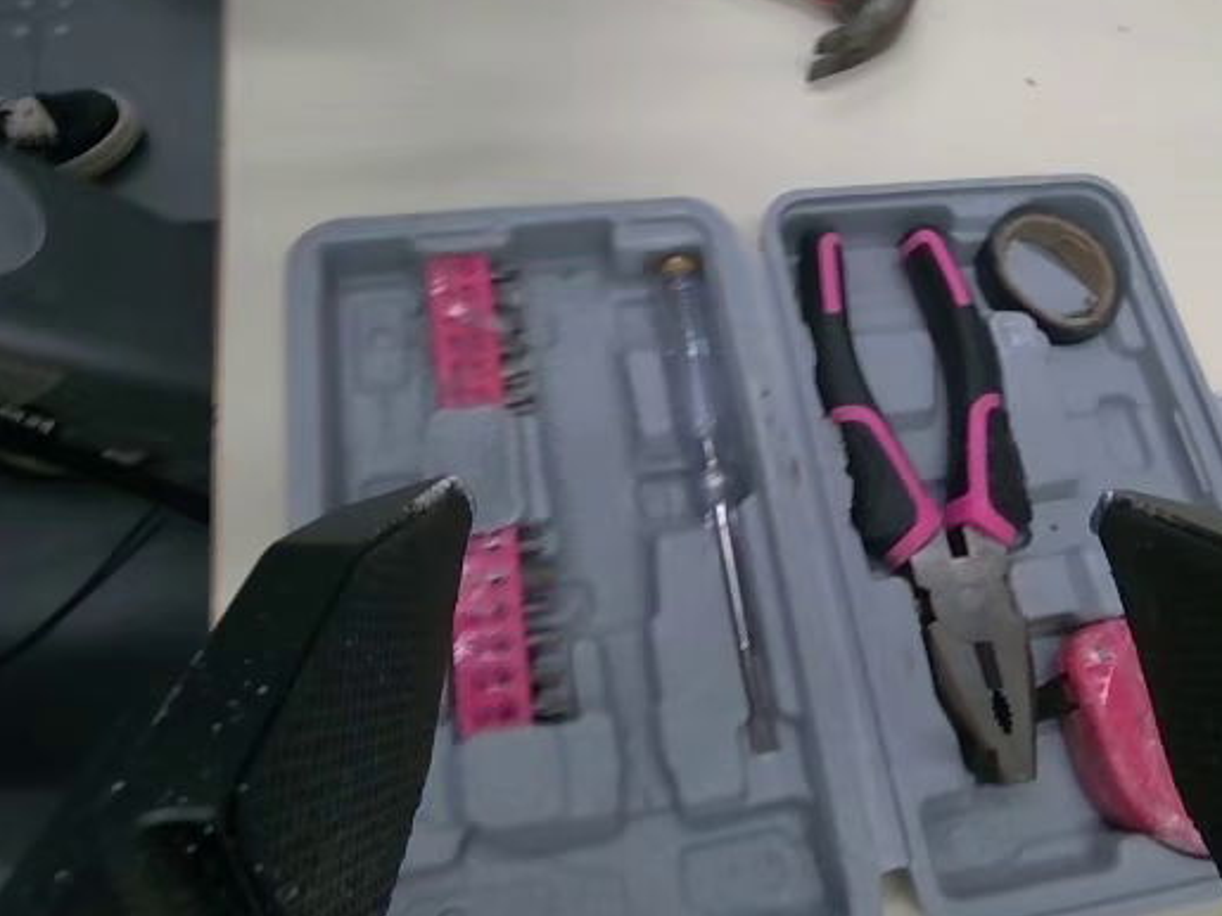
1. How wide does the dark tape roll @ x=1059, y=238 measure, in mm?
44 mm, roughly.
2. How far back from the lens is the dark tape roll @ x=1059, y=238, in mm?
Approximately 287 mm.
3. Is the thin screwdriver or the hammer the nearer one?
Going with the thin screwdriver.
